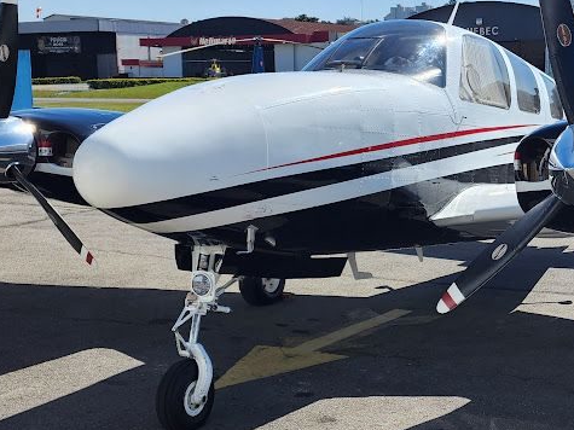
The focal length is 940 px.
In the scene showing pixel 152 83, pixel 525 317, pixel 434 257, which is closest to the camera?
pixel 525 317

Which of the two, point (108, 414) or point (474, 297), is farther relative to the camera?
point (474, 297)

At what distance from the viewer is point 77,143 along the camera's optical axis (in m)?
10.5

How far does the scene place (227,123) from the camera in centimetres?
687

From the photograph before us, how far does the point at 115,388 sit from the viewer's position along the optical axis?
816cm

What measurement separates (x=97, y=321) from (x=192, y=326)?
3.36 m

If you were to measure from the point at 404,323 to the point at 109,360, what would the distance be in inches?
124

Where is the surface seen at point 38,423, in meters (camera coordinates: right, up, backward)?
(-1.90, -1.60, -7.36)

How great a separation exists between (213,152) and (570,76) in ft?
9.73

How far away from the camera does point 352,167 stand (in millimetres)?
7746

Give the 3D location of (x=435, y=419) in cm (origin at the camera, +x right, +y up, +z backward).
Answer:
(114, -158, -718)

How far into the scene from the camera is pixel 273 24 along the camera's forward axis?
74772 millimetres

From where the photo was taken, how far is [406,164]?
8252mm

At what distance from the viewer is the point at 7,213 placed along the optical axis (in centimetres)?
1860

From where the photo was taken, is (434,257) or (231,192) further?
(434,257)

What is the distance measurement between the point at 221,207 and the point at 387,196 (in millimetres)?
1774

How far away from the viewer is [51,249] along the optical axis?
1486 cm

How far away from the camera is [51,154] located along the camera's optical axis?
10504 millimetres

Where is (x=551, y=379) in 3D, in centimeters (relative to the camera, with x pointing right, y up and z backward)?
(230, -144, -804)

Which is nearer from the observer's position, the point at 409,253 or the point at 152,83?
the point at 409,253

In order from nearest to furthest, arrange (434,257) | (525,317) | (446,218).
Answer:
(446,218) < (525,317) < (434,257)

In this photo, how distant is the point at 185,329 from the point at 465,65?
400cm

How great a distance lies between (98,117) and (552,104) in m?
5.14
